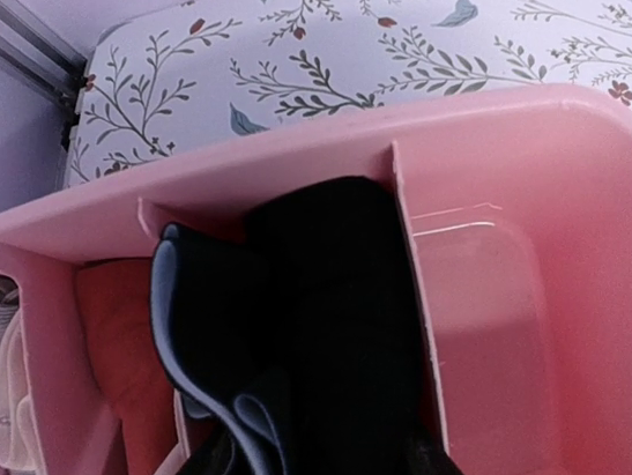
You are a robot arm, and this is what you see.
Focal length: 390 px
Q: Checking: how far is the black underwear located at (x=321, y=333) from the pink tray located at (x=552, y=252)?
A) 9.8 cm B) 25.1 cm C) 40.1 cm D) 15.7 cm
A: A
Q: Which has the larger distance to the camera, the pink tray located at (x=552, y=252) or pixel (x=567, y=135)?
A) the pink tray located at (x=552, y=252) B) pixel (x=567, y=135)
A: A
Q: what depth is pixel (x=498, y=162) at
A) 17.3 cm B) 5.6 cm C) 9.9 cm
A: C
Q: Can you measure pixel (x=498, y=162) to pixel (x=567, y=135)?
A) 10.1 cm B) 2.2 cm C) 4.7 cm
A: B
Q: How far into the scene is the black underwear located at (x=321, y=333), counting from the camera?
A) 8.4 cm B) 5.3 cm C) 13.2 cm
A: A
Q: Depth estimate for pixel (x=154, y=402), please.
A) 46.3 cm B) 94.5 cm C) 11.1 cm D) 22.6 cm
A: C
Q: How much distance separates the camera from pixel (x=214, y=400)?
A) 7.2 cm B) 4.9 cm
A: A
